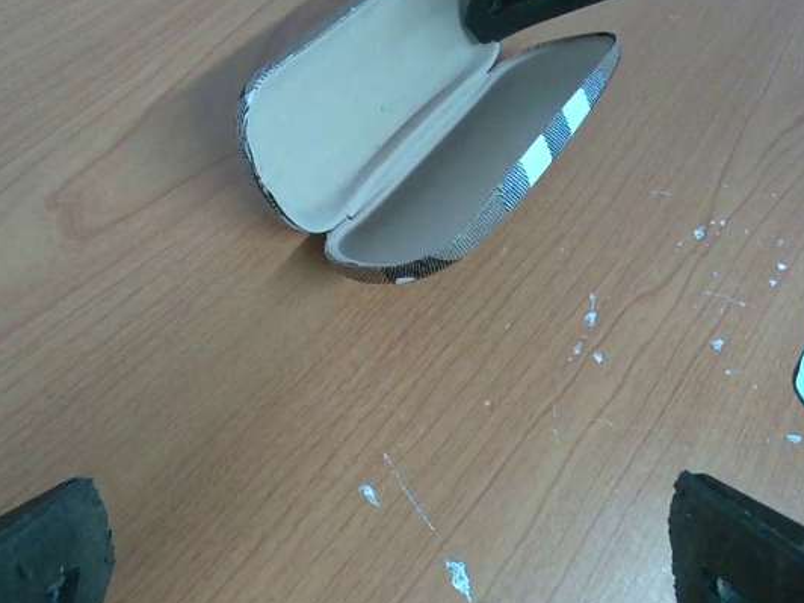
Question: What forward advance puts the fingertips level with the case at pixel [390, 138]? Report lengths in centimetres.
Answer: Estimated 18.2 cm.

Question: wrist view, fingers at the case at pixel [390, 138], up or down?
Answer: Looks like up.

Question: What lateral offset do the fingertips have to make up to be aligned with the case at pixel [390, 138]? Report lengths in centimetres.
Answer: For the case at pixel [390, 138]: 0.2 cm to the right.

